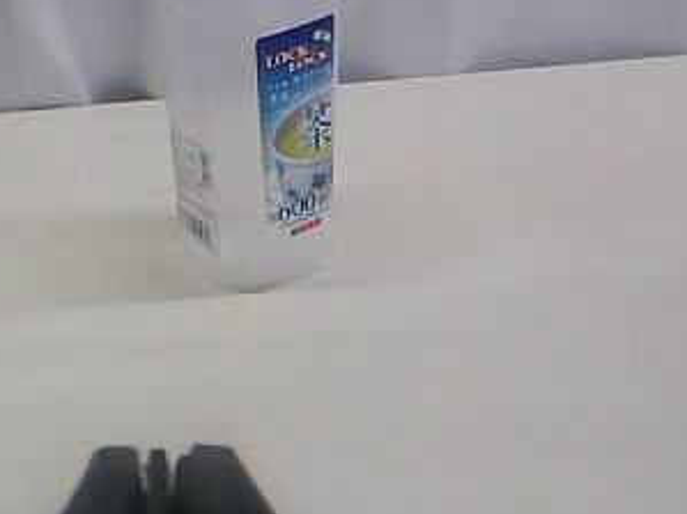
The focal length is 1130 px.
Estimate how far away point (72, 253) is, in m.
0.537
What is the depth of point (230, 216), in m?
0.478
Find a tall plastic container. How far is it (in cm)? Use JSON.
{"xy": [246, 76], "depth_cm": 43.8}
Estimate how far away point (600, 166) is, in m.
0.569
